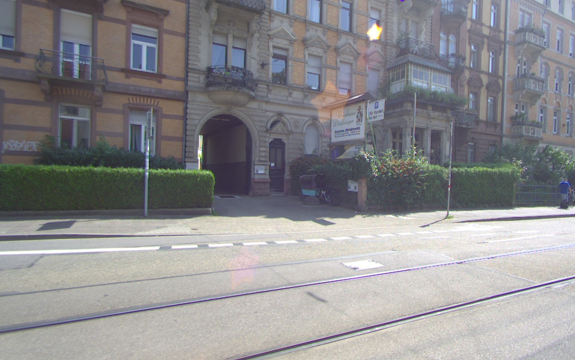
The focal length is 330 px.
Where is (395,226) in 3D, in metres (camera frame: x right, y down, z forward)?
(3.29, 1.37, 10.06)

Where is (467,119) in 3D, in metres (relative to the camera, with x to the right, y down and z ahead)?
(13.32, -4.26, 24.10)

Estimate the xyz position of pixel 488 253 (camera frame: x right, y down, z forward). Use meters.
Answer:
(4.10, 1.44, 6.68)

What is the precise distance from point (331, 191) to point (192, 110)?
7517 millimetres

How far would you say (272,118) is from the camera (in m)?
18.2

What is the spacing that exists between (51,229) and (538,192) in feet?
79.1

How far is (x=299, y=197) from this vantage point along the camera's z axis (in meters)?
16.2

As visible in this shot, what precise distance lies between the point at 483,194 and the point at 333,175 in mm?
8524

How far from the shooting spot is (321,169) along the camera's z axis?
15.9m

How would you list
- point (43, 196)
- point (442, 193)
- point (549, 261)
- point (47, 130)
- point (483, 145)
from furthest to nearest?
1. point (483, 145)
2. point (442, 193)
3. point (47, 130)
4. point (43, 196)
5. point (549, 261)

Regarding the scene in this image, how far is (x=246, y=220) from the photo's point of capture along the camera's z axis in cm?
1036

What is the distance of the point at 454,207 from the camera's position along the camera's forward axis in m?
15.4

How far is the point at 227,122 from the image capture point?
21876 millimetres

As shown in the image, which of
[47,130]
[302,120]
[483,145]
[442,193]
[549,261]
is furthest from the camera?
[483,145]

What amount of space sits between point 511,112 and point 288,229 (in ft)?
89.9

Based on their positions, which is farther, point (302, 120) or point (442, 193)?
point (302, 120)

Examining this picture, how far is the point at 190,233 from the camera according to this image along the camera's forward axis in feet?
27.0

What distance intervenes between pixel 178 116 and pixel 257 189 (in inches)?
202

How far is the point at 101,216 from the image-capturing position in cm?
965

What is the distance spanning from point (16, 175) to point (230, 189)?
42.2 ft

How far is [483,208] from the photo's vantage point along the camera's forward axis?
15.6 m

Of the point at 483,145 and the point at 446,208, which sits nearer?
the point at 446,208

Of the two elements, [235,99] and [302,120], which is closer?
[235,99]
